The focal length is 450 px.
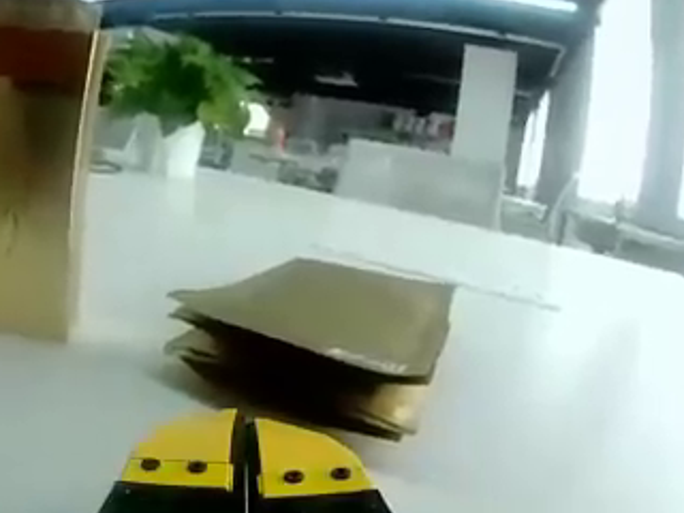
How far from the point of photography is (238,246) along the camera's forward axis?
46.3cm

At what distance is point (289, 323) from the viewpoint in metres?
0.206

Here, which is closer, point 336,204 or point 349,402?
point 349,402

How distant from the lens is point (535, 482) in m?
0.164

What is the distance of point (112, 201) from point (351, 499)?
58.1 cm

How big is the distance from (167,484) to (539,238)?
105.94 inches

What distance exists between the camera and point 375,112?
594.6cm

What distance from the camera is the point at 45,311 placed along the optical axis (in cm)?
18.6

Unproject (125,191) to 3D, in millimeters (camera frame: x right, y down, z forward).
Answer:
(-336, -98, 647)

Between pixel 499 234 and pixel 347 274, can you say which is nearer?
pixel 347 274

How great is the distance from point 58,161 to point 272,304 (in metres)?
0.126

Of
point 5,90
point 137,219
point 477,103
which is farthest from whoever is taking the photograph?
point 477,103

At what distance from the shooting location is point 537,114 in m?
5.107

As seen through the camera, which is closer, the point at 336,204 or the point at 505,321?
the point at 505,321

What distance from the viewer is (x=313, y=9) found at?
4.707 metres

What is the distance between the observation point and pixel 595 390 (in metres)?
0.260

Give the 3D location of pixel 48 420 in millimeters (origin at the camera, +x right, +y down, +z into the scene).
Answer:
(-105, 66, 137)

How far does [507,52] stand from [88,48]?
5924 millimetres

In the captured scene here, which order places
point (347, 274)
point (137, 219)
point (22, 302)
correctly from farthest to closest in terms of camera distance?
1. point (137, 219)
2. point (347, 274)
3. point (22, 302)

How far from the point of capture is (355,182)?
1.251 m

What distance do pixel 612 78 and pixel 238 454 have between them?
413.0 centimetres

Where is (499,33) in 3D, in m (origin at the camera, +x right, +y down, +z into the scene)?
(1.952, -2.515, 4.673)

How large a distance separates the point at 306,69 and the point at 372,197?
5.235m
